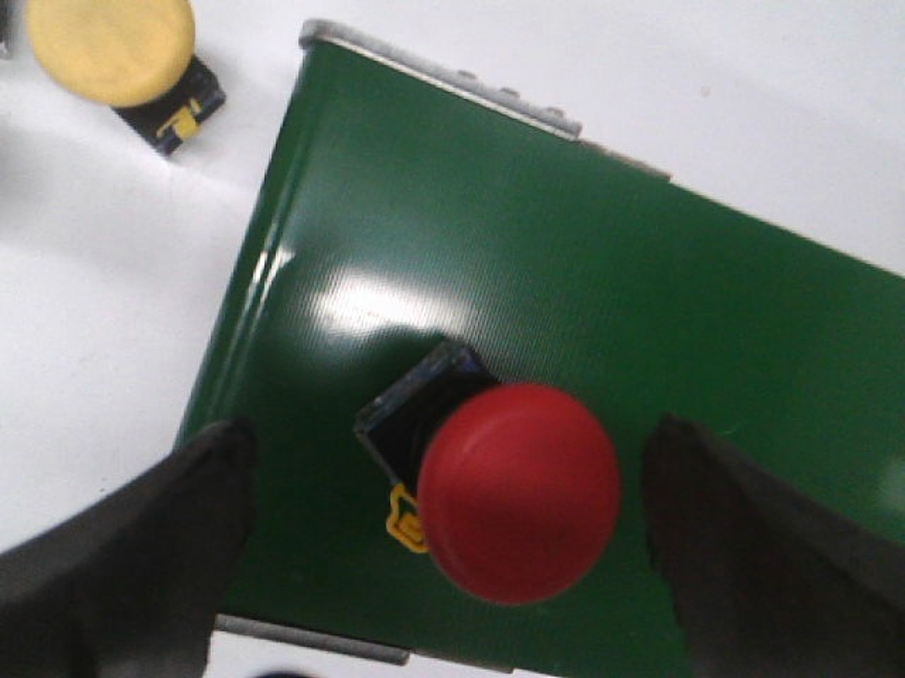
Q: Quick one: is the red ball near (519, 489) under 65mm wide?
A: Yes.
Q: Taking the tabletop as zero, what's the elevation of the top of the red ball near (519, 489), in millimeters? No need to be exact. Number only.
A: 141
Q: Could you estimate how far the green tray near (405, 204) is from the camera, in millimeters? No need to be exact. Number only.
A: 193
